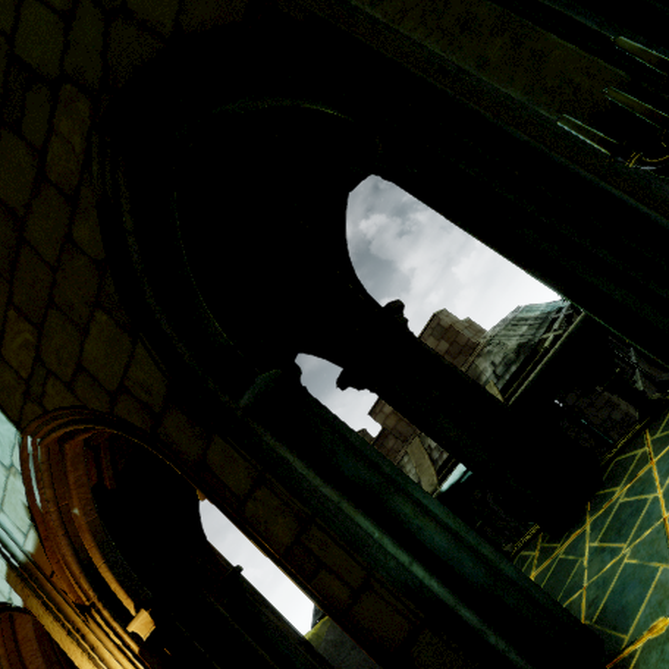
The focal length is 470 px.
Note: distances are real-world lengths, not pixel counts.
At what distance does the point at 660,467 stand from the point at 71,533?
577 centimetres

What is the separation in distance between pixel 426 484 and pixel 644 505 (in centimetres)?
1288

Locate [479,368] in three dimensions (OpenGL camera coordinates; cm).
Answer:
(497, -119, -1542)

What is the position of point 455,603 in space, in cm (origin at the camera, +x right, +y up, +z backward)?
(75, -166, -278)

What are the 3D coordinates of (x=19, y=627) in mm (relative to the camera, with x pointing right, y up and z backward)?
(-3869, -3668, -6248)

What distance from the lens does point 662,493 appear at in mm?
3662

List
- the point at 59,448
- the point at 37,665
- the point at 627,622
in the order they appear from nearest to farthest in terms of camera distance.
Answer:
the point at 627,622
the point at 59,448
the point at 37,665

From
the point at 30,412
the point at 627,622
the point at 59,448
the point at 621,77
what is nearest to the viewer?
the point at 621,77

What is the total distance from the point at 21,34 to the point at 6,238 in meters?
1.53

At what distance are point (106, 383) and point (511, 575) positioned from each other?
338 cm

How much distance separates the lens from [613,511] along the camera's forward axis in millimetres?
4277

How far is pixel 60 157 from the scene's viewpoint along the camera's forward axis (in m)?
3.67

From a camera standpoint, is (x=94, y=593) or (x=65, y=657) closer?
(x=94, y=593)

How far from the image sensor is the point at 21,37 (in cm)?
363

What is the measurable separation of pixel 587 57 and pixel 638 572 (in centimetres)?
341

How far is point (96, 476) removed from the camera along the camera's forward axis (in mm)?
5266

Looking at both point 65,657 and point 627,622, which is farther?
point 65,657

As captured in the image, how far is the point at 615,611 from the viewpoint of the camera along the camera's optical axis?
10.3 ft

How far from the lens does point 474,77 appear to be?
6.67 feet

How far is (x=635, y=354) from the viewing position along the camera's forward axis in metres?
19.3

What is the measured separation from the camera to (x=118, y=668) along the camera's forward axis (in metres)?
4.64

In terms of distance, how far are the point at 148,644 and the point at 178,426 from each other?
265 cm

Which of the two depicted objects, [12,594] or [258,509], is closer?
[258,509]
